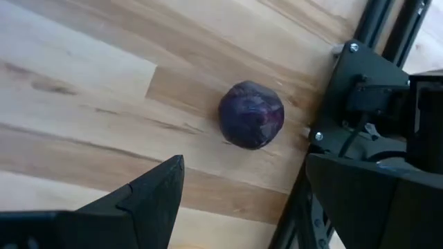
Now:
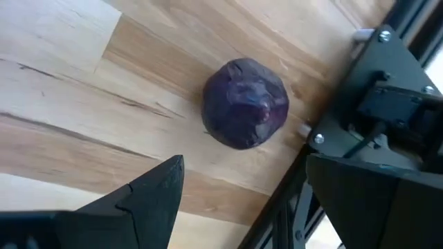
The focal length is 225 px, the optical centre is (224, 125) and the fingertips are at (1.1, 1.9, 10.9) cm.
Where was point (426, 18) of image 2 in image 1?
[390, 28]
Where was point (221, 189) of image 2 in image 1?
[244, 191]
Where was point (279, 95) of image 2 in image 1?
[274, 103]
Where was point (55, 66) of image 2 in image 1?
[117, 107]
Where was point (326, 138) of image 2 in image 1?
[324, 135]
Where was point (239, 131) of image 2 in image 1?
[248, 133]
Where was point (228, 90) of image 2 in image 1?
[235, 104]
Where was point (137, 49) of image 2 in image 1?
[169, 87]
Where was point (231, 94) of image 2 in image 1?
[238, 107]
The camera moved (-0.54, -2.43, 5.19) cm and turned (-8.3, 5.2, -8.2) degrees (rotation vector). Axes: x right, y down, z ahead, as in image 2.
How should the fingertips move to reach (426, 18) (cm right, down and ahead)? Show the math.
Same point in image 1: (390, 28)
Lens distortion: small
Corrected for the turn = (390, 28) rotated by (8.3, -5.2, 8.2) degrees = (384, 19)
Disparity in x = 384 - 426 = -42 px
Pixels from centre = 384 - 224 = 160 px
Depth = (focal length * move right - pixels from centre * move ahead) / disparity = (225 * (-0.54) - 160 * 5.19) / (-42) = (-121.5 - 830.4) / (-42) = -951.9 / (-42) = 22.7 cm
Right of the camera: about 20.6 cm
Down from the camera: about -10.9 cm
From the fingertips = (right, down, depth) - fingertips = (20.6, -10.9, 22.7) - (1.1, 1.9, 10.9) = (19.5, -12.8, 11.8) cm
Between the fingers? no
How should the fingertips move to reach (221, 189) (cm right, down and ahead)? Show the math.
Same point in image 1: (244, 191)
Lens distortion: small
Corrected for the turn = (244, 191) rotated by (8.3, -5.2, 8.2) degrees = (216, 157)
Disparity in y = 157 - 189 = -32 px
Pixels from centre = 157 - 125 = 32 px
Depth = (focal length * move down - pixels from centre * move ahead) / disparity = (225 * (-2.43) - 32 * 5.19) / (-32) = (-546.75 - 166.08) / (-32) = -712.83 / (-32) = 22.3 cm
Right of the camera = (x - centre x) * depth / focal length = (221 - 224) * 22.3 / 225 = -0.3 cm
Down from the camera = (y - centre y) * depth / focal length = (189 - 125) * 22.3 / 225 = 6.3 cm
From the fingertips = (right, down, depth) - fingertips = (-0.3, 6.3, 22.3) - (1.1, 1.9, 10.9) = (-1.4, 4.4, 11.4) cm
Between the fingers? no
